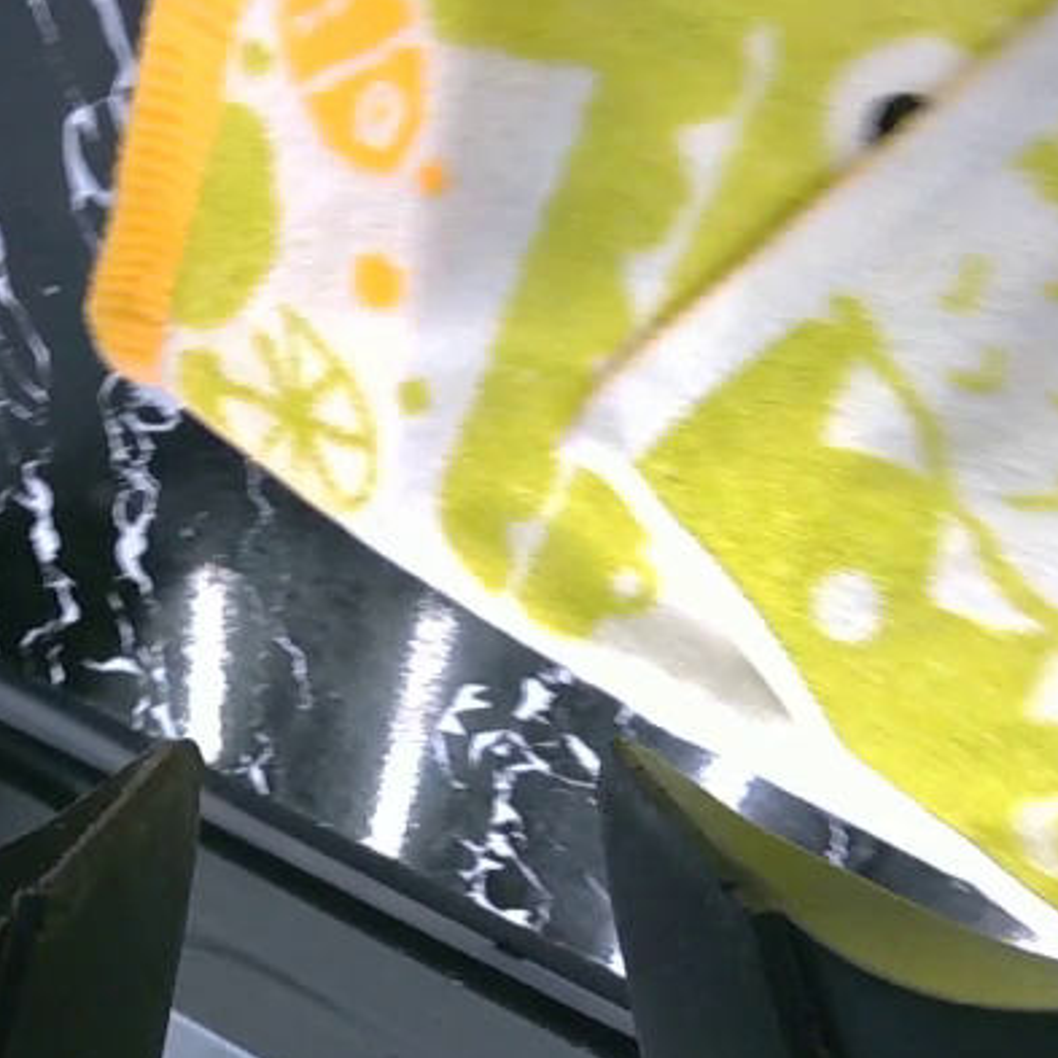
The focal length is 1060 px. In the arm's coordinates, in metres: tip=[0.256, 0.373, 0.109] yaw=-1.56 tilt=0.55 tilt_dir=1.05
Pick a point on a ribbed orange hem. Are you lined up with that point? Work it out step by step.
Ribbed orange hem: pixel (179, 12)
Spot straight below the gripper: (618, 484)
Gap right in the image ≈ -0.096 m
Gap up in the image ≈ 0.085 m
Image right, in the arm's axes = (cos(yaw), sin(yaw)) = (cos(-1.56), sin(-1.56)) = (0.011, -1.000)
Image up, in the arm's axes = (-sin(yaw), cos(yaw)) = (1.000, 0.011)
Move = gap right × image right + gap up × image up = -0.096 × (0.011, -1.000) + 0.085 × (1.000, 0.011) = (0.084, 0.097) m
Goal = tip + move = (0.256, 0.373) + (0.084, 0.097) = (0.340, 0.470) m
Length of the move = √(0.084² + 0.097²) = 0.128 m
Lined up (within 0.02 m)? 0.128 ≥ 0.02, so no
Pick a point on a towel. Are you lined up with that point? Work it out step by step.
Towel: pixel (771, 337)
Spot straight below the gripper: (618, 484)
Gap right in the image ≈ 0.025 m
Gap up in the image ≈ 0.036 m
Image right, in the arm's axes = (cos(yaw), sin(yaw)) = (cos(-1.56), sin(-1.56)) = (0.011, -1.000)
Image up, in the arm's axes = (-sin(yaw), cos(yaw)) = (1.000, 0.011)
Move = gap right × image right + gap up × image up = 0.025 × (0.011, -1.000) + 0.036 × (1.000, 0.011) = (0.036, -0.025) m
Goal = tip + move = (0.256, 0.373) + (0.036, -0.025) = (0.292, 0.348) m
Length of the move = √(0.036² + (-0.025)²) = 0.044 m
Lined up (within 0.02 m)? 0.044 ≥ 0.02, so no
